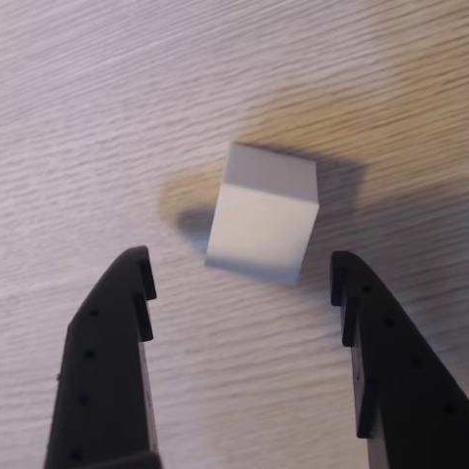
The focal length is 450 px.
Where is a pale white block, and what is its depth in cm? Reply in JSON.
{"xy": [263, 220], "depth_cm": 11.2}
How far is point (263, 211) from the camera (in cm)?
11.2
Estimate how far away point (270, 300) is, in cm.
15.5
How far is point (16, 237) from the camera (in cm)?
14.7
